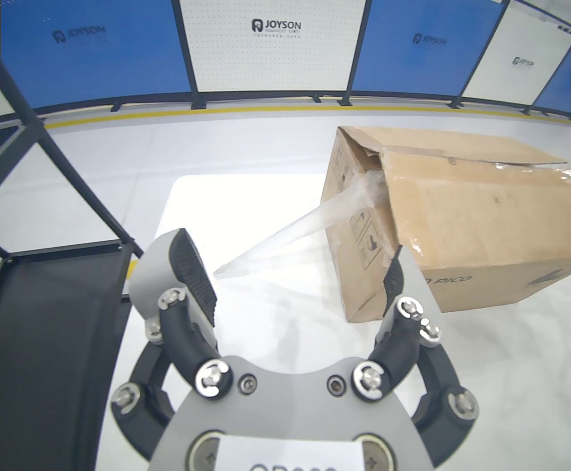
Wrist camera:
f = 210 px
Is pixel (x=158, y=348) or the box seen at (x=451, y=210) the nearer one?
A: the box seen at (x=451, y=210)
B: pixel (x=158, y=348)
B: pixel (x=158, y=348)
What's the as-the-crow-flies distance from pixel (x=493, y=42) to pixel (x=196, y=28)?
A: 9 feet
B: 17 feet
A: 9 feet
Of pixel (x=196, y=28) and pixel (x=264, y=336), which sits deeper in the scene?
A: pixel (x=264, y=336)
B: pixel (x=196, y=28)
B: pixel (x=196, y=28)
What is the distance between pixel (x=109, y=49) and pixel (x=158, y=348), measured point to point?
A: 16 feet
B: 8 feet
B: 8 feet
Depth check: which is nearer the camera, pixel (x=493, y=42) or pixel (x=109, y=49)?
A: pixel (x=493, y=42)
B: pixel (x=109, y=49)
B: pixel (x=109, y=49)
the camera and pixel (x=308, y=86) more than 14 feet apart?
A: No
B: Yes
A: No
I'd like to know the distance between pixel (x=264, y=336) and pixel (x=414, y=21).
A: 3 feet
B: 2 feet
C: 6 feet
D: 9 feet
D: 9 feet
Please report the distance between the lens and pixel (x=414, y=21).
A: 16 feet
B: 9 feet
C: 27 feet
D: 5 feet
D: 5 feet
